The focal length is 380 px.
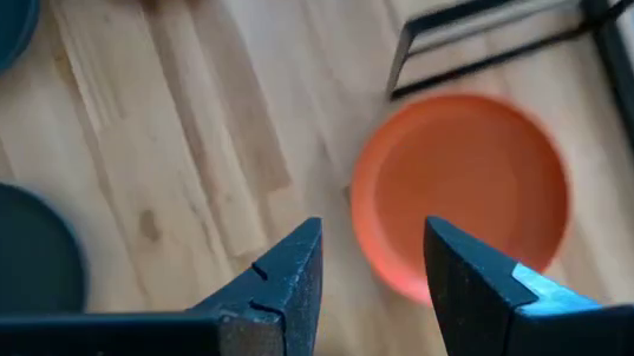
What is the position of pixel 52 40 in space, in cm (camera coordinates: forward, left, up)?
(40.2, 27.1, 14.1)

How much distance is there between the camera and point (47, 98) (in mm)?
404

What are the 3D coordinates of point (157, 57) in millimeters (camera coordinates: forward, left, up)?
(392, 161, 122)

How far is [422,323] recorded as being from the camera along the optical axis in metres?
0.375

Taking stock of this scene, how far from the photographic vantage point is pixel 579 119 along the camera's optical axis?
0.353 metres

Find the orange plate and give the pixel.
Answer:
[463,191]

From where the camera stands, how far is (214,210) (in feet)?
1.284

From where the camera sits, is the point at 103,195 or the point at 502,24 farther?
the point at 103,195

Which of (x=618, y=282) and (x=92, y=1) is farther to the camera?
(x=92, y=1)

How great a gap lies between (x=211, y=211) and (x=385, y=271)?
180 millimetres

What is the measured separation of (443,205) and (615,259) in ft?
0.579

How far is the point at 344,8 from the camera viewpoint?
37.2cm

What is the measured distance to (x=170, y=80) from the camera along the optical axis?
1.285ft

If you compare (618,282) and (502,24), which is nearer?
(502,24)

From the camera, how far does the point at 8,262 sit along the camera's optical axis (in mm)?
408

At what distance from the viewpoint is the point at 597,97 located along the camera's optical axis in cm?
35.0

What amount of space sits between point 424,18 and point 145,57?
308 millimetres

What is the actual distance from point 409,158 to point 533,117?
4.56 inches
